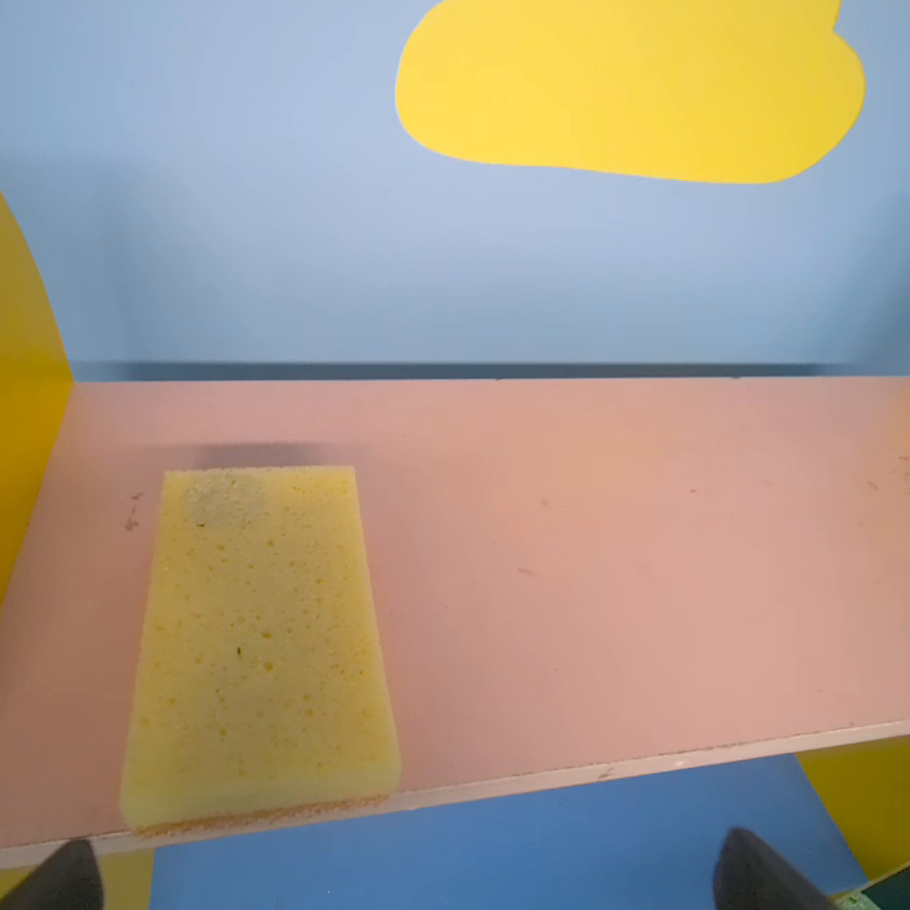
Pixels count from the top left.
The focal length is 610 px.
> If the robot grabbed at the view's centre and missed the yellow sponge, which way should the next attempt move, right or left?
left
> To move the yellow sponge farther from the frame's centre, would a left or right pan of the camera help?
right
